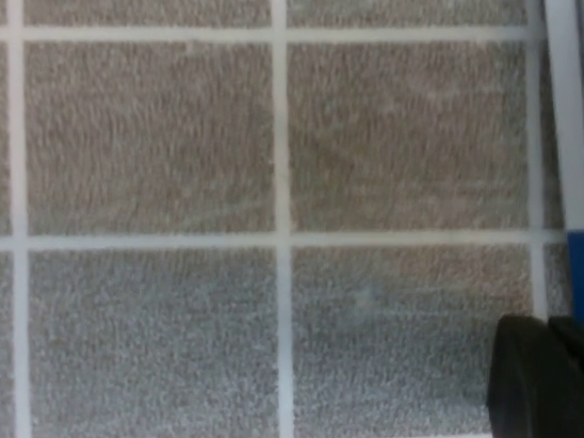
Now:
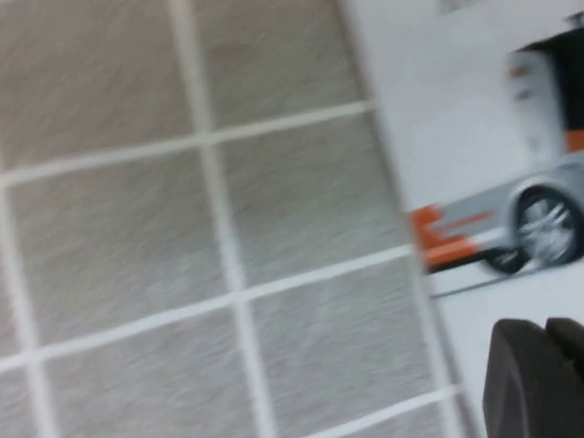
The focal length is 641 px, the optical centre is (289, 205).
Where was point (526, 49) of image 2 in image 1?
out of view
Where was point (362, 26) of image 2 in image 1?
out of view
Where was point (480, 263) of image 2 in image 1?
out of view
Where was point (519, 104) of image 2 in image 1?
out of view
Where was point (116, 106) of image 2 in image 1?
out of view
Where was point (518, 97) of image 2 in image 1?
out of view
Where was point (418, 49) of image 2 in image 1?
out of view
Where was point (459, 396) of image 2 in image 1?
out of view
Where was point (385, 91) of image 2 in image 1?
out of view
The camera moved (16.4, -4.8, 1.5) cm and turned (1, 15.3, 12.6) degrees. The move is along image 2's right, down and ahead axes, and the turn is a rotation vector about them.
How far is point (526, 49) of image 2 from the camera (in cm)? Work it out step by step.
In image 1: out of view, so can't triangulate
Depth by eye ≈ 20.2 cm
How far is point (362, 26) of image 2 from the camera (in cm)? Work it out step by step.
In image 1: out of view, so can't triangulate
Depth by eye ≈ 18.7 cm
